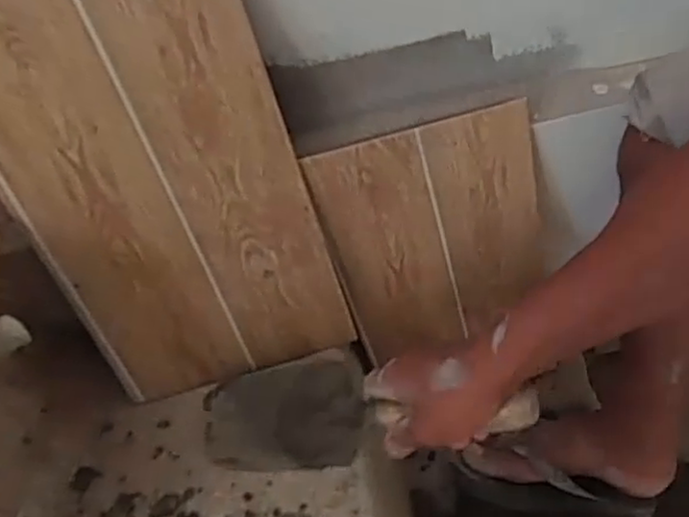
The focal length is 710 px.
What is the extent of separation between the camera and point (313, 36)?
22.85 inches

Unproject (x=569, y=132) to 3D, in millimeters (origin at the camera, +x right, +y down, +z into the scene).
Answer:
(208, -117, 626)

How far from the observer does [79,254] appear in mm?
630

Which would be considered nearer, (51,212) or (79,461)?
(51,212)

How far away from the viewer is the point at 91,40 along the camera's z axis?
1.728 ft

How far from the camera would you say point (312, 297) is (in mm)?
675

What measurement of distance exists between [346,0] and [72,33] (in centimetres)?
18.4

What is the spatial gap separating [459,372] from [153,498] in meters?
0.321

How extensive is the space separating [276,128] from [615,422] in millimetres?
471

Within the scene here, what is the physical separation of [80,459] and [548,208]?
48.3cm

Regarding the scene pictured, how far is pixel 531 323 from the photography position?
1.588 ft

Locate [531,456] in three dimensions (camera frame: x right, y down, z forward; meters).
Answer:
(0.198, 0.207, 0.734)

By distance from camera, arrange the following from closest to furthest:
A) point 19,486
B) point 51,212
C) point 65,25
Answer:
point 65,25 → point 51,212 → point 19,486

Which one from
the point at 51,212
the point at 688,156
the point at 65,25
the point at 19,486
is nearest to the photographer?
the point at 688,156

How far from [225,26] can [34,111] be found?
0.470 ft

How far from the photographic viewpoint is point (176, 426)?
71.7 centimetres

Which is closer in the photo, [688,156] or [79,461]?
[688,156]

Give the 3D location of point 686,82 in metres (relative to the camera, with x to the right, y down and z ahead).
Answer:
(0.266, -0.138, 0.509)

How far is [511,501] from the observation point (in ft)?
2.406

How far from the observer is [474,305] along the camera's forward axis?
767 mm

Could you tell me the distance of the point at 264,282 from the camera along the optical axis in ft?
2.165

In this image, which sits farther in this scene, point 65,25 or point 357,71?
point 357,71

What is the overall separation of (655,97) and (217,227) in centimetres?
37.2
